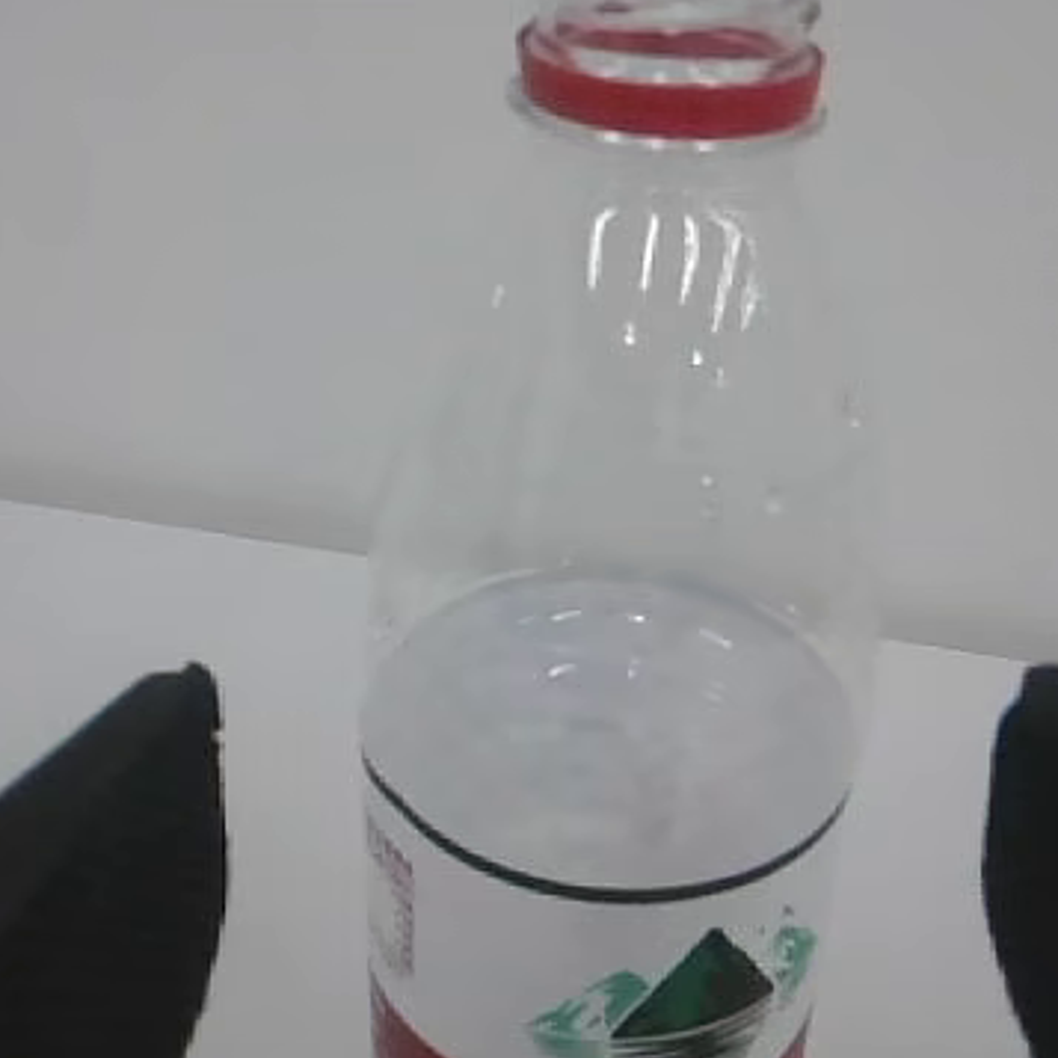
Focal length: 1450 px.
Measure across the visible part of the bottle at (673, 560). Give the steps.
Real span ~ 16.0 cm
Opposite edges: (375, 544), (875, 572)
Apparent span = sqrt((875 - 375)**2 + (572 - 544)**2) = 501 px
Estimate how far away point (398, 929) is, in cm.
18.4
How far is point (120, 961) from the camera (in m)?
0.093
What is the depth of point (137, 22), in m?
0.402
